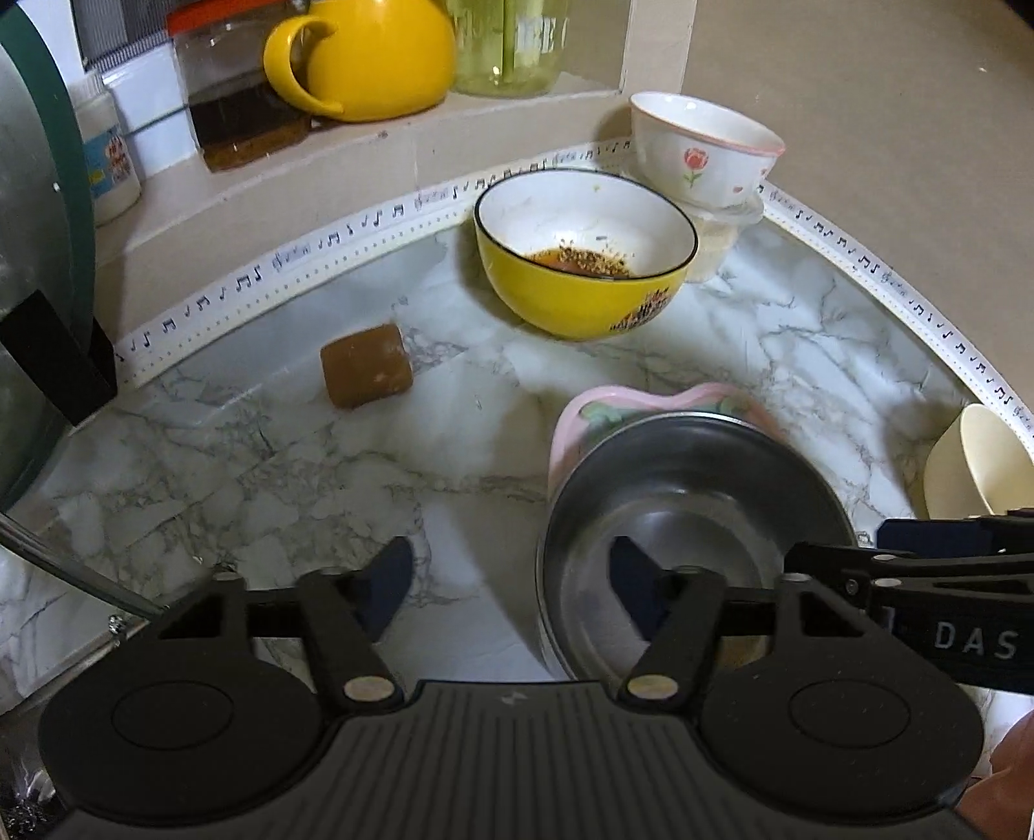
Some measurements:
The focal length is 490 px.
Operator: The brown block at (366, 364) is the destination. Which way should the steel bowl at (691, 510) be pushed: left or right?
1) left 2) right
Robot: 1
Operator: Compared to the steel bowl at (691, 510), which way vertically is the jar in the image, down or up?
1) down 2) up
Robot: 2
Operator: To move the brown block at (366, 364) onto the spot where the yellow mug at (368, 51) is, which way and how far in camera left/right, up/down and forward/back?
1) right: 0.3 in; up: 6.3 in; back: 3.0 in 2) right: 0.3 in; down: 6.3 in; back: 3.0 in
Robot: 1
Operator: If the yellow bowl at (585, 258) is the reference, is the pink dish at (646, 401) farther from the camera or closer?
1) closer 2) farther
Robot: 1
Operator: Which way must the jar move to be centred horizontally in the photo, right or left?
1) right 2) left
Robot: 1
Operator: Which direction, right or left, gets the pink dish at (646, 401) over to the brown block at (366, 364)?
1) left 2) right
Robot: 1
